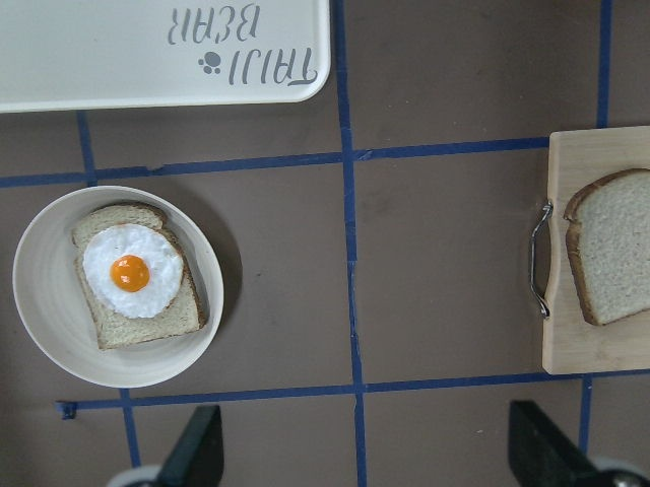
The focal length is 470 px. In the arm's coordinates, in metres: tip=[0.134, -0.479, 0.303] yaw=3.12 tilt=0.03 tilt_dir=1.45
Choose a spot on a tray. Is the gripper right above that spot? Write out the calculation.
Tray: at (73, 55)
Going straight down, the gripper lands at: (340, 259)
Gap right in the picture: about -0.237 m
Gap up in the picture: about 0.194 m
Picture right, in the arm's axes = (cos(yaw), sin(yaw)) = (cos(3.12), sin(3.12)) = (-1.000, 0.022)
Picture up, in the arm's axes = (-sin(yaw), cos(yaw)) = (-0.022, -1.000)
Move = gap right * picture right + gap up * picture up = -0.237 * (-1.000, 0.022) + 0.194 * (-0.022, -1.000) = (0.233, -0.199) m
Goal = tip + move = (0.134, -0.479) + (0.233, -0.199) = (0.367, -0.678) m
Length of the move = sqrt(0.233^2 + (-0.199)^2) = 0.306 m
Lined up (within 0.02 m)? 0.306 >= 0.02, so no
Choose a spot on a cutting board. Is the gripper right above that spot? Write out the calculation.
Cutting board: at (583, 156)
Going straight down, the gripper lands at: (340, 259)
Gap right in the picture: about 0.222 m
Gap up in the picture: about 0.094 m
Picture right, in the arm's axes = (cos(yaw), sin(yaw)) = (cos(3.12), sin(3.12)) = (-1.000, 0.022)
Picture up, in the arm's axes = (-sin(yaw), cos(yaw)) = (-0.022, -1.000)
Move = gap right * picture right + gap up * picture up = 0.222 * (-1.000, 0.022) + 0.094 * (-0.022, -1.000) = (-0.224, -0.089) m
Goal = tip + move = (0.134, -0.479) + (-0.224, -0.089) = (-0.090, -0.568) m
Length of the move = sqrt((-0.224)^2 + (-0.089)^2) = 0.241 m
Lined up (within 0.02 m)? 0.241 >= 0.02, so no
